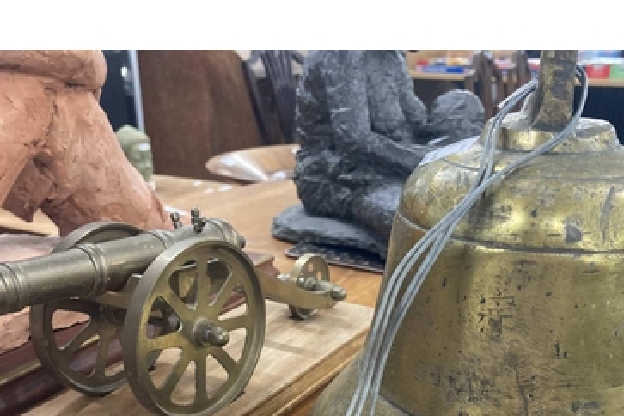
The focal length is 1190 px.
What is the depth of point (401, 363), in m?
0.663
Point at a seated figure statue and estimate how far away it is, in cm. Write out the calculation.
Pixel: (363, 145)
Opposite edges: (310, 241), (404, 59)
Span in the image = √((404 - 310)² + (241 - 59)²) = 205 px
True span ≈ 23.2 cm
Depth = focal length × true span / span in the image = 1190 × 23.2 / 205 = 134.7 cm
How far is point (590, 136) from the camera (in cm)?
62.5
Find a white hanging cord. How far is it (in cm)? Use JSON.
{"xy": [373, 380], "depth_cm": 60.2}
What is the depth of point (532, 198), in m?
0.604
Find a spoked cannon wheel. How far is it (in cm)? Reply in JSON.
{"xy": [193, 330], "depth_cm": 79.3}
